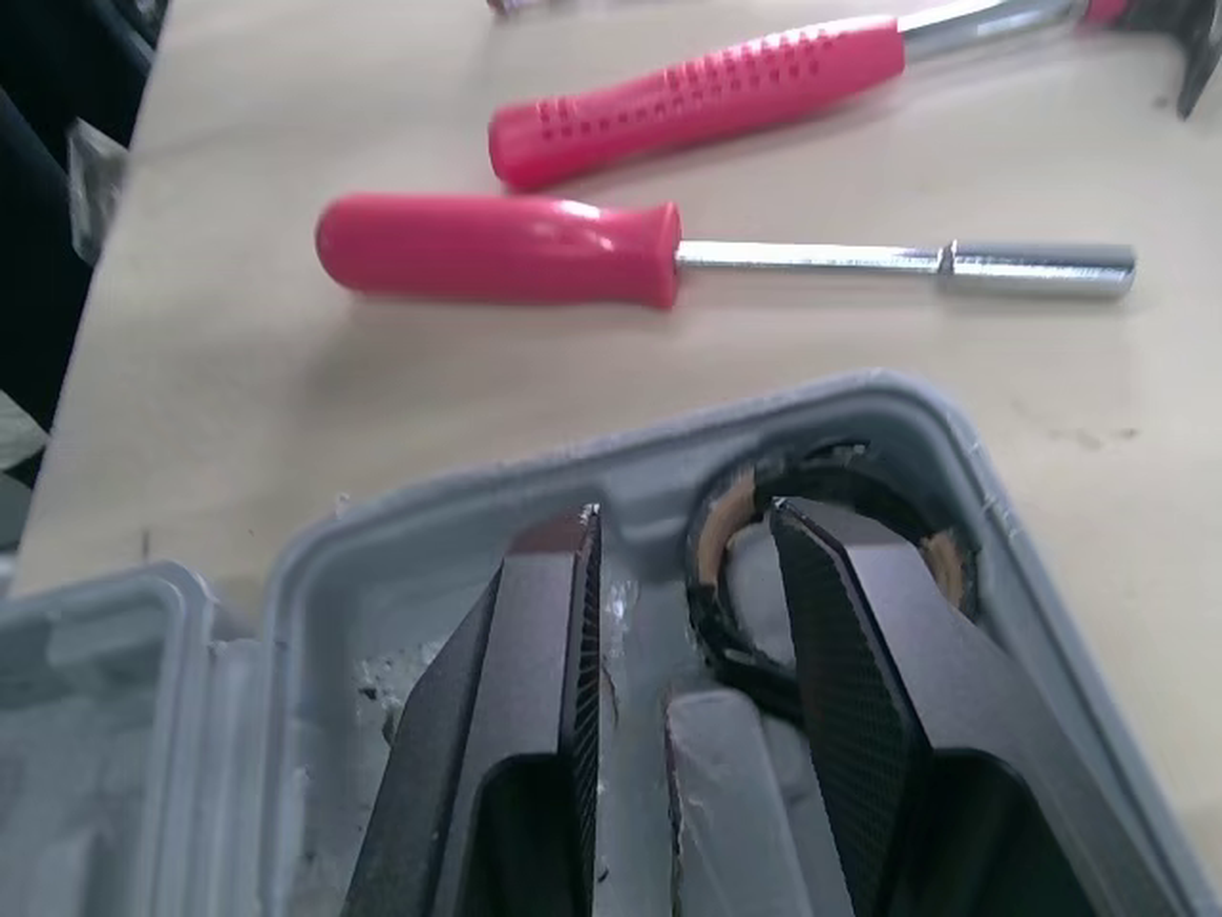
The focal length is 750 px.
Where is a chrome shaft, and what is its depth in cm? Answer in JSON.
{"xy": [1096, 272], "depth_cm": 15.3}
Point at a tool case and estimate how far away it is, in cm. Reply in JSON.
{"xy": [193, 763], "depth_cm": 11.8}
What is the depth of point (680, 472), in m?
0.13
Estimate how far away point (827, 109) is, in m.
0.20
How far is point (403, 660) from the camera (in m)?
0.14
